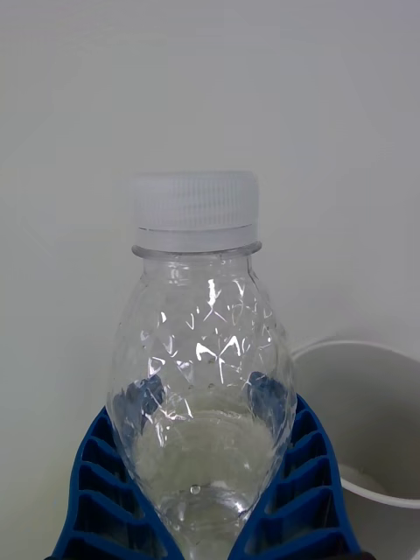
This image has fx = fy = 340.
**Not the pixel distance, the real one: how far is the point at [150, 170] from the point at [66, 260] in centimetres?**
9.5 cm

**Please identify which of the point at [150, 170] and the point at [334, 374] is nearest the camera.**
The point at [150, 170]

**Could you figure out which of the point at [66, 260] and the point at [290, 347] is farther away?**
The point at [290, 347]

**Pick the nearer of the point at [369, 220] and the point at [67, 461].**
The point at [67, 461]

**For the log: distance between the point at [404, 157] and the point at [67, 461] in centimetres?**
48.6 cm

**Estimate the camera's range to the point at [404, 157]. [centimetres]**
38.7 cm

